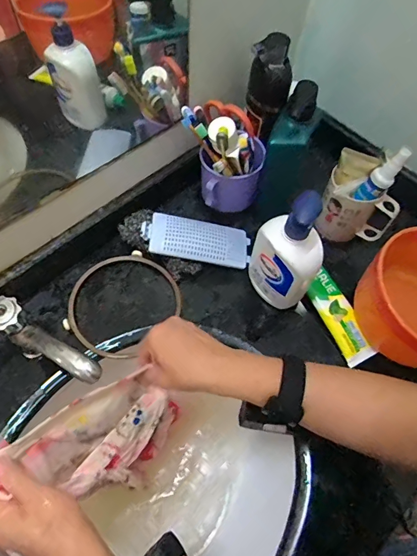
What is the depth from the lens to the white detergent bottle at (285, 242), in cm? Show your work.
Opposite edges: (321, 197), (260, 297)
Actual size across the view ≈ 14.9 cm
Apparent size = √((321 - 260)² + (297 - 197)²) = 117 px
Focal length ≈ 400 px
Distance from the camera = focal length · actual size / apparent size = 400 · 14.9 / 117 = 50.9 cm
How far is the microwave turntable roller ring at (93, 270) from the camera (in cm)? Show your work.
Opposite edges: (79, 342), (162, 267)
Actual size across the view ≈ 15.7 cm
Apparent size = √((162 - 79)² + (342 - 267)²) = 112 px
Distance from the camera = focal length · actual size / apparent size = 400 · 15.7 / 112 = 56.1 cm
